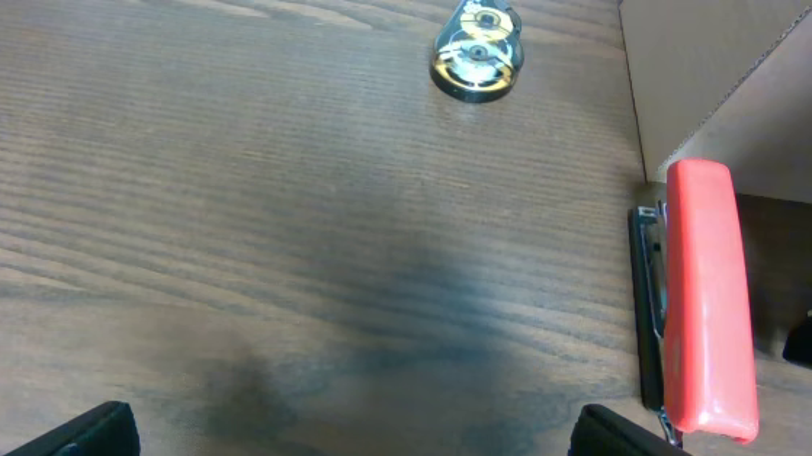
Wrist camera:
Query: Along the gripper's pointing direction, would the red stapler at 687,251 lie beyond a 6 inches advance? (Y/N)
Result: N.
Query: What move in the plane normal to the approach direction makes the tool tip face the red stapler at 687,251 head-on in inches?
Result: Right by 4.7 inches; up by 0.1 inches.
